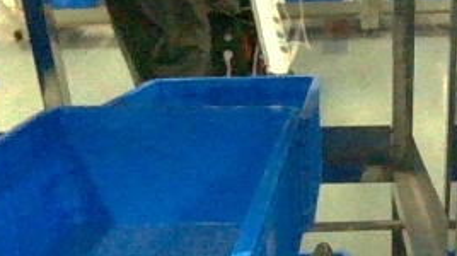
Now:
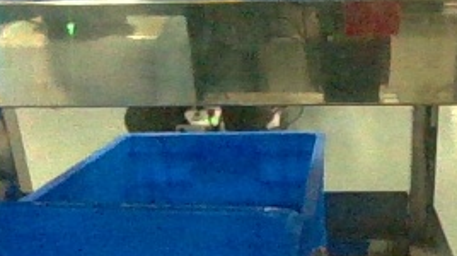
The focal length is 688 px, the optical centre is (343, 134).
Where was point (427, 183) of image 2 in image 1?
[406, 117]
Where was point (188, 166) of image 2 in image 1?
[207, 105]
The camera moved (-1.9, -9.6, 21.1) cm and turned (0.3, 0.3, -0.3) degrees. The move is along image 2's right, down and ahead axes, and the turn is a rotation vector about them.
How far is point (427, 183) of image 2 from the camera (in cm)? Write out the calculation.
Match in image 1: (406, 117)
Lens distortion: small
Without the rotation = (406, 117) rotated by (-0.3, -0.3, 0.3) degrees = (402, 121)
Parallax in y = 121 - 183 = -62 px
Pixels from centre = 121 - 134 = -13 px
Depth = (focal length × move down - pixels from centre × move ahead) / parallax = (688 × (-9.6) - (-13) × 21.1) / (-62) = (-6604.8 - (-274.3)) / (-62) = -6330.5 / (-62) = 102.1 cm
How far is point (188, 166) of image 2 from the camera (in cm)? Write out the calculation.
Match in image 1: (207, 105)
Lens distortion: small
Without the rotation = (207, 105) rotated by (-0.3, -0.3, 0.3) degrees = (203, 108)
Parallax in y = 108 - 166 = -58 px
Pixels from centre = 108 - 134 = -26 px
Depth = (focal length × move down - pixels from centre × move ahead) / parallax = (688 × (-9.6) - (-26) × 21.1) / (-58) = (-6604.8 - (-548.6)) / (-58) = -6056.2 / (-58) = 104.4 cm
